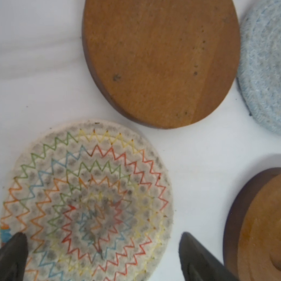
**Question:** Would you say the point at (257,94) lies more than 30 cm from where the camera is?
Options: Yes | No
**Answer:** No

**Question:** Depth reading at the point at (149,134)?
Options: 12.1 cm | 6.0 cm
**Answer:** 12.1 cm

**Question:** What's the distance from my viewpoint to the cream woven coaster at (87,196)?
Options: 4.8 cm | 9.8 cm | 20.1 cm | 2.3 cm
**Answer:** 9.8 cm

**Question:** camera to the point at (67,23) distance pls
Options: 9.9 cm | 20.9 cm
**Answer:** 9.9 cm

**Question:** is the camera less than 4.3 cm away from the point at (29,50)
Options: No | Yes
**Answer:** No

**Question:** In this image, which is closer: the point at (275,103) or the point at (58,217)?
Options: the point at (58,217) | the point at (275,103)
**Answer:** the point at (58,217)

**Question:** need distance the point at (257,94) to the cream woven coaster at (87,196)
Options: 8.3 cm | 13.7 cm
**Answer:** 13.7 cm

